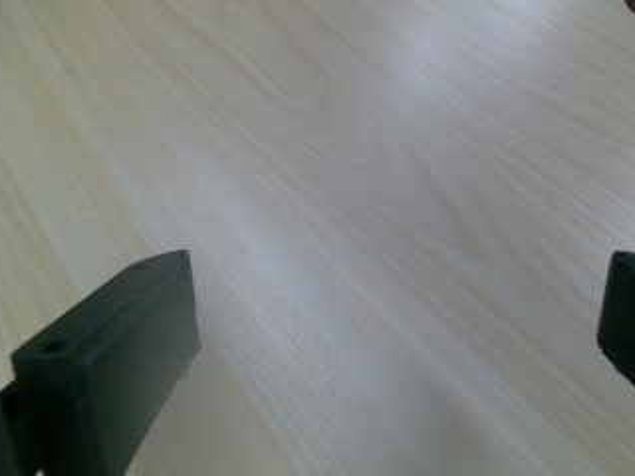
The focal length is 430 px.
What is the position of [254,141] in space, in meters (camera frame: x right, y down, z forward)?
(-0.029, -0.045, 0.206)

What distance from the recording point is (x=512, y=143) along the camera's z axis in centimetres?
21.1

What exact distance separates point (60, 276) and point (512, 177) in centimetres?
19.4

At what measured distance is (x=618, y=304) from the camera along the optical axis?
83 millimetres

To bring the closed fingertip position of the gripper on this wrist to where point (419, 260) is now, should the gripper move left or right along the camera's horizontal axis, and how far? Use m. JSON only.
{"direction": "right", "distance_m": 0.022}

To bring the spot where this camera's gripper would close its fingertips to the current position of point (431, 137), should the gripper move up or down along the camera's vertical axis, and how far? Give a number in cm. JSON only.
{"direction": "up", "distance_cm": 5.7}

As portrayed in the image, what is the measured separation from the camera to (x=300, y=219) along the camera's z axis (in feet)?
0.599

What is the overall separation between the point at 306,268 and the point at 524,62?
19.3cm

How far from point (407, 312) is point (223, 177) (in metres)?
0.099

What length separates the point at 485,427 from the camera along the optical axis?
138mm

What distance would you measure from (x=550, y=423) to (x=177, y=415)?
12.3cm

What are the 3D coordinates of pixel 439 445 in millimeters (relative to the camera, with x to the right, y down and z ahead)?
(39, 67, 135)

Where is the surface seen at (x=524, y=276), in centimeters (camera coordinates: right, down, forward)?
(8.5, 1.6, 16.9)

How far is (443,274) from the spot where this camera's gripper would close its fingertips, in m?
0.066

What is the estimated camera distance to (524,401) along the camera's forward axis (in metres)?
0.142

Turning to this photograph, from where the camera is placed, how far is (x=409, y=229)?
181 mm

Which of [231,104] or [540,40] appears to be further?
[540,40]

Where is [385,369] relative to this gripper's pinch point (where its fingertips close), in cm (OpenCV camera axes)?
(0.4, 3.9, 3.7)

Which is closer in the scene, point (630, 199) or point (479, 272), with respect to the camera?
point (479, 272)

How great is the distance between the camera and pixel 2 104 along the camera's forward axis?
21.5cm

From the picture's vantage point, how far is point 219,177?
0.194 metres

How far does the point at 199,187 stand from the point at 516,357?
0.475 feet

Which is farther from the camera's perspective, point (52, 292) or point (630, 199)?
point (630, 199)

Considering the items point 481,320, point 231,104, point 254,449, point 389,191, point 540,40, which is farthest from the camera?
point 540,40

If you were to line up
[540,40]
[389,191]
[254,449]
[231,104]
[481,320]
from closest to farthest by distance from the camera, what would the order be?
1. [254,449]
2. [481,320]
3. [389,191]
4. [231,104]
5. [540,40]

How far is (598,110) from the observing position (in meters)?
0.228

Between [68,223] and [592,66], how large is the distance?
0.294 metres
